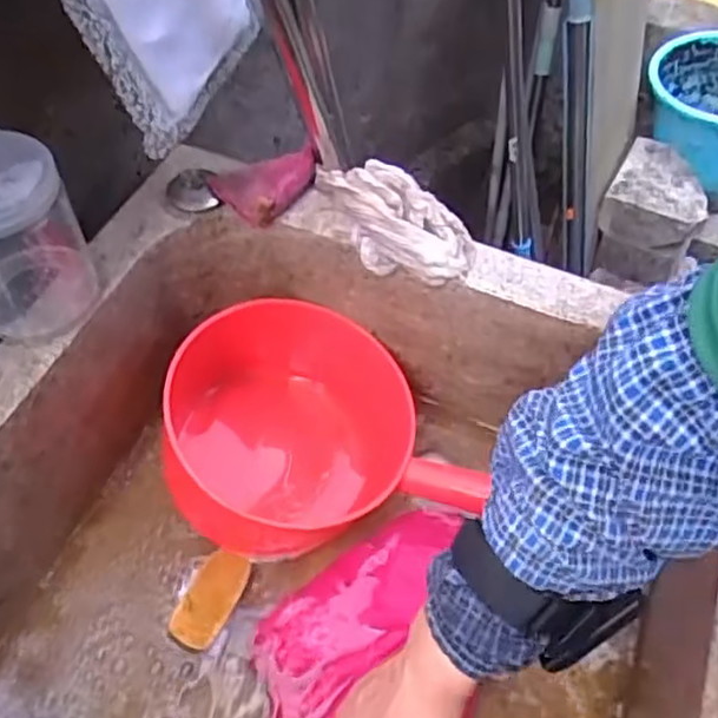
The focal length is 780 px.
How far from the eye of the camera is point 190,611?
0.623m

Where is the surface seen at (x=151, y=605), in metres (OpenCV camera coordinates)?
(-0.160, 0.191, 0.638)

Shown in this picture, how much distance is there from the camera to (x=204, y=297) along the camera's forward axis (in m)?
0.711

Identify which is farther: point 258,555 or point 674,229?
point 674,229

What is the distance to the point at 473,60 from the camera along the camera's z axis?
4.350 feet

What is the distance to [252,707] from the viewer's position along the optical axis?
0.602m

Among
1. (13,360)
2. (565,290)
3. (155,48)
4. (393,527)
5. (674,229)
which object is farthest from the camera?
(674,229)

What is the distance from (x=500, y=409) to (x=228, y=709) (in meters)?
0.328

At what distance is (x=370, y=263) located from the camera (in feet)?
2.011

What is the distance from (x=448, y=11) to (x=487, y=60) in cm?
19.4

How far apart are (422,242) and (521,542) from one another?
0.881ft

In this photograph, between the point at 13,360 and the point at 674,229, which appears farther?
the point at 674,229

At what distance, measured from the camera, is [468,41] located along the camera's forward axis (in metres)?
1.271

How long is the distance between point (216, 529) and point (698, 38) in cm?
151.8

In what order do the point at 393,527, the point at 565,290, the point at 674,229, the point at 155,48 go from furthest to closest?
the point at 674,229 → the point at 393,527 → the point at 565,290 → the point at 155,48

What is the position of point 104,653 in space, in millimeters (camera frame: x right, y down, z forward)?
(-189, 220, 619)

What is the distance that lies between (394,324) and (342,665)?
27.3 cm

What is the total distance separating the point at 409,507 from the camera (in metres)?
0.688

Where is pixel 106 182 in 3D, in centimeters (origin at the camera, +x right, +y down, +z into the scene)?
(-21.3, -15.1, 67.4)

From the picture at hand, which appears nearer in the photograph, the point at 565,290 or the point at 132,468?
the point at 565,290

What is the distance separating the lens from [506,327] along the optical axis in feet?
2.016

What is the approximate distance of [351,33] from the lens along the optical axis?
94.7 centimetres

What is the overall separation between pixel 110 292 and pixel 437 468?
28.8 cm
